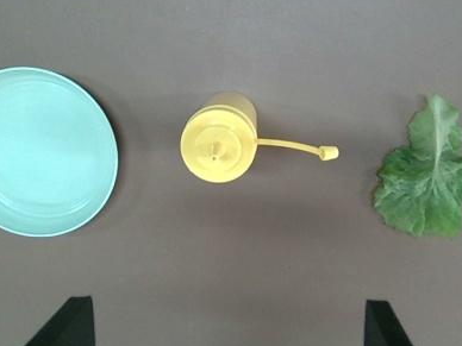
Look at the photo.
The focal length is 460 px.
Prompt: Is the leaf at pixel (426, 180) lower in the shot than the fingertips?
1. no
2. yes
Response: 1

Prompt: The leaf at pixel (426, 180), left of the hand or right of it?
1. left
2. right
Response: 2

